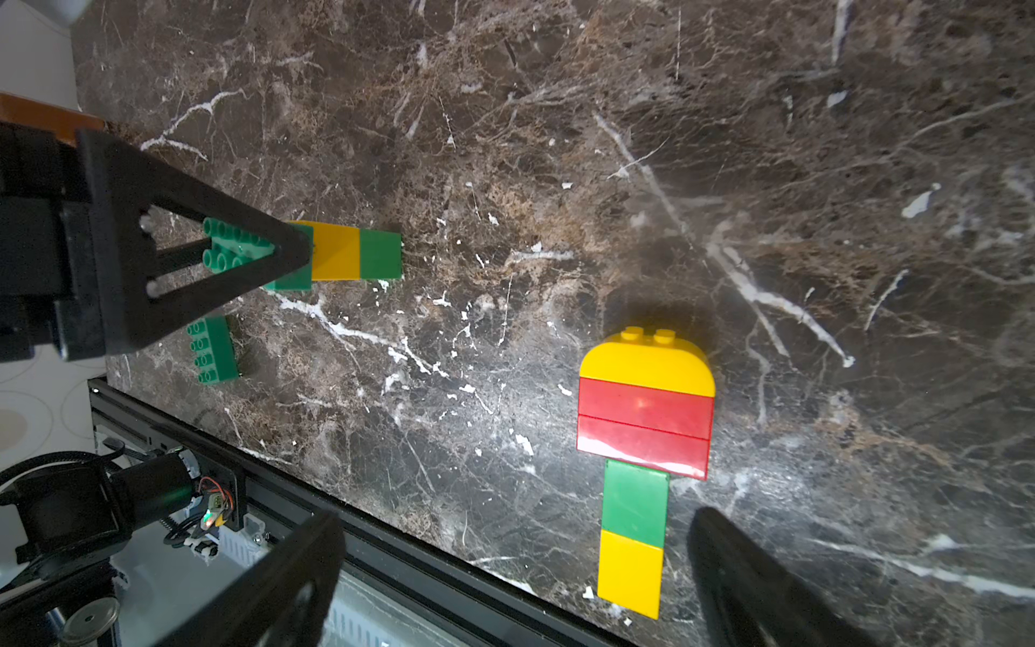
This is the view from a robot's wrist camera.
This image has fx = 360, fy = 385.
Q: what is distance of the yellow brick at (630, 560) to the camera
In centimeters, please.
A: 19.1 centimeters
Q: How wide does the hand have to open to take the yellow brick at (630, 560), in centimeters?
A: 3.2 centimeters
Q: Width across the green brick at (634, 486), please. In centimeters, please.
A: 3.2 centimeters
